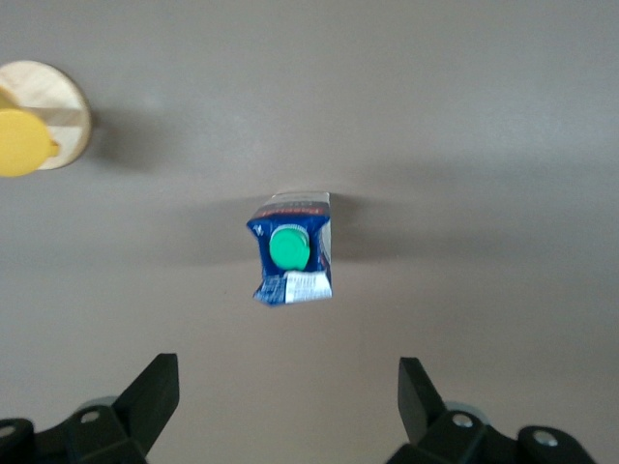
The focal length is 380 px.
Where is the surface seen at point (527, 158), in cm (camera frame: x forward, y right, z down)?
(47.9, 27.7, -10.1)

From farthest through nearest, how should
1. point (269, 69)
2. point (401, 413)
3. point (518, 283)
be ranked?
point (518, 283) > point (269, 69) > point (401, 413)

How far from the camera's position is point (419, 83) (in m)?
0.461

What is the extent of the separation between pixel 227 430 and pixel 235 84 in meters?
0.504

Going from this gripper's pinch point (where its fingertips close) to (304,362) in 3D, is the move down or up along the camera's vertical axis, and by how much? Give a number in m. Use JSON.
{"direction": "down", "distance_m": 0.124}

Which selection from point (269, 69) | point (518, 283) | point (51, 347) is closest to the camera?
point (269, 69)

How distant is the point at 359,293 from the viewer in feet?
1.716

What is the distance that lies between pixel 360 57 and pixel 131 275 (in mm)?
422

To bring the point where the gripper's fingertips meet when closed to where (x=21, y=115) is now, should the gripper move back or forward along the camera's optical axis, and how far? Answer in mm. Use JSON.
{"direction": "forward", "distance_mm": 172}

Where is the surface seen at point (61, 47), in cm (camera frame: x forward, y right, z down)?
(45.8, -30.9, -23.2)

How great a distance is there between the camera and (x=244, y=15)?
448mm

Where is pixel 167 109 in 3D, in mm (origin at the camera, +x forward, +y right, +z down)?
(473, -184, -161)

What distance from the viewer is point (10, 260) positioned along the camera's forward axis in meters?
0.521

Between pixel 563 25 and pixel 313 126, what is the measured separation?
320 millimetres

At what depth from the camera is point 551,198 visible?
1.606 ft

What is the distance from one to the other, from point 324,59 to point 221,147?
6.62 inches

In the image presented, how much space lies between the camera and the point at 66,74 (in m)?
0.463

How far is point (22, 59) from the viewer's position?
46.0 cm

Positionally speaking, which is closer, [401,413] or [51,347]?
[401,413]

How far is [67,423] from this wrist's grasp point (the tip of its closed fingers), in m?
0.085

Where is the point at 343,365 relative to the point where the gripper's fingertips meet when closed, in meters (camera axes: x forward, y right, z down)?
(0.384, 0.056, 0.128)

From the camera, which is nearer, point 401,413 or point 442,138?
point 401,413

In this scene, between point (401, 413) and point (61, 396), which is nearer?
point (401, 413)

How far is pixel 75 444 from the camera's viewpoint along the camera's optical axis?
9.2 centimetres

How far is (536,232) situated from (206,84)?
1.547 feet

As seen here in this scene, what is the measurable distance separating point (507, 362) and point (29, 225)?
0.701 meters

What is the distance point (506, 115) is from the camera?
46.8 cm
